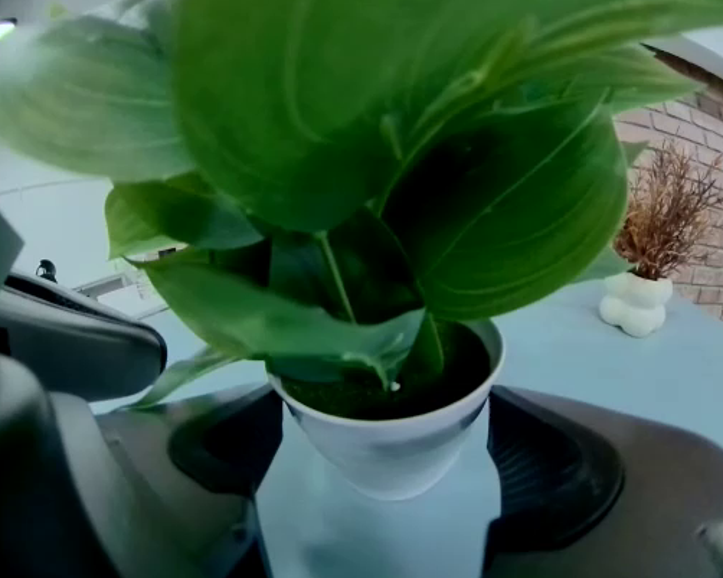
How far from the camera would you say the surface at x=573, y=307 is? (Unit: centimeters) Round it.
25 cm
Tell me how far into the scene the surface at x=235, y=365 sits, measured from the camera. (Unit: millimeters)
232 mm
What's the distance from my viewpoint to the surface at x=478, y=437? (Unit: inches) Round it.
5 in
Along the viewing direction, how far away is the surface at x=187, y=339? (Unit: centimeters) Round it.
30 cm
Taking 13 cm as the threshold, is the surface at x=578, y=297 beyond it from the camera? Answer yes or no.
yes
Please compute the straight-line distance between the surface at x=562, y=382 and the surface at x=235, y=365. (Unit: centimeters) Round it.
34 cm
